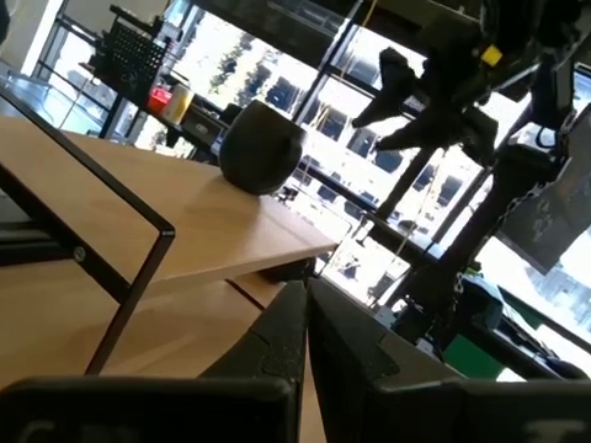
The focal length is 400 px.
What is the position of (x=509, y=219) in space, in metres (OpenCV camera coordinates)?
(0.548, -0.005, 1.068)

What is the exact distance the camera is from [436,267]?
720 millimetres

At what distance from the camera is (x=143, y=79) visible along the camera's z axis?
1.985 meters

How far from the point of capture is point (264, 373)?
0.192 ft

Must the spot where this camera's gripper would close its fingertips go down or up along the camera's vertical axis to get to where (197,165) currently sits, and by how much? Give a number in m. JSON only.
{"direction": "up", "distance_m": 0.090}

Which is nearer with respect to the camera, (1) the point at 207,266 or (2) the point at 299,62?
(1) the point at 207,266

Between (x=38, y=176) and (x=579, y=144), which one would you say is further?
(x=579, y=144)

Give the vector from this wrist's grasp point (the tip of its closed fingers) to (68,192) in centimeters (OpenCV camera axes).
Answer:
(-13.6, -3.7, 11.5)

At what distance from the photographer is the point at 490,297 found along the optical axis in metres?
1.116

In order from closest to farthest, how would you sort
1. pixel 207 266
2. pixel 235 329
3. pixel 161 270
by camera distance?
pixel 161 270
pixel 207 266
pixel 235 329

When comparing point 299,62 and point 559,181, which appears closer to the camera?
point 559,181

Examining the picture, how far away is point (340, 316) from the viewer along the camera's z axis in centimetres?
8.2

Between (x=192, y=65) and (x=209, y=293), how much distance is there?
3.283 metres

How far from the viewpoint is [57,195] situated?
0.706 feet

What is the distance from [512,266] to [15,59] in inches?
175.96

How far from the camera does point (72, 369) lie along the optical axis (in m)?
0.300

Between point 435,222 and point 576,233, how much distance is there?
1.731 meters

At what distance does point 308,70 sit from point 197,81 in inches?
38.44

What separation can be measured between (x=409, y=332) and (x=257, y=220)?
1.510 feet

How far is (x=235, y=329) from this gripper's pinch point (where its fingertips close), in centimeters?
42.0

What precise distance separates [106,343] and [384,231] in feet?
4.018

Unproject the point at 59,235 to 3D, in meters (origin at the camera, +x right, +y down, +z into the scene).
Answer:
(-0.119, 0.007, 0.192)

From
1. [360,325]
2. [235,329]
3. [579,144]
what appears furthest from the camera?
[579,144]

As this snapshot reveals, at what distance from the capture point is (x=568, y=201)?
115.1 cm

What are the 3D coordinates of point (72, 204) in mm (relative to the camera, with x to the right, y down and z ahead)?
(-126, -9, 215)

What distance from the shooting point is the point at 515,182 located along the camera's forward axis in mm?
674

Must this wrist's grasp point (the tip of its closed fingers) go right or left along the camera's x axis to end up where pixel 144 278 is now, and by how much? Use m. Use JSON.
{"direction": "left", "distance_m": 0.072}
